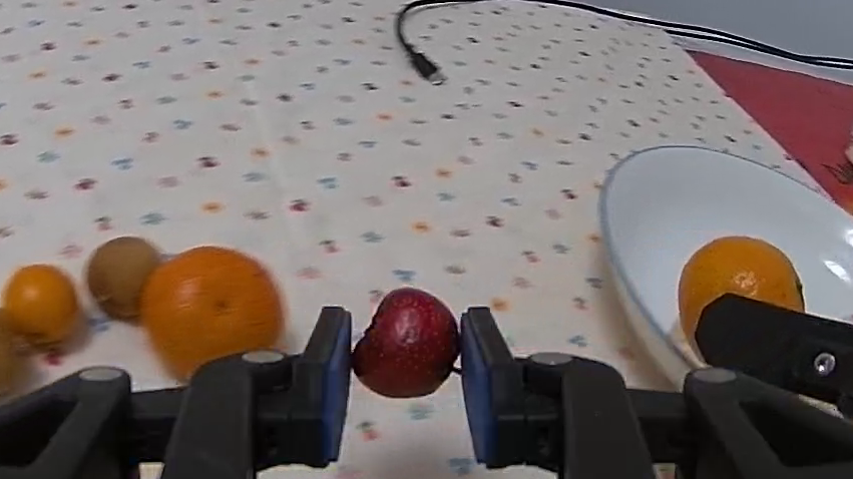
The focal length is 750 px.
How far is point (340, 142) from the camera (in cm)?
35.1
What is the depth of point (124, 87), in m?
0.339
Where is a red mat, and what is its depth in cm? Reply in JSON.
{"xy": [769, 91], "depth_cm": 61.5}
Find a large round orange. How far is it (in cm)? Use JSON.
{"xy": [212, 309], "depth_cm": 20.5}
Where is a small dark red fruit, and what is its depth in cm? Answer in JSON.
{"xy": [406, 342], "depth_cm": 14.5}
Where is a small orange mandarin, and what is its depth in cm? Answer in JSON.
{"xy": [42, 302], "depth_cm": 19.9}
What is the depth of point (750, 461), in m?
0.071
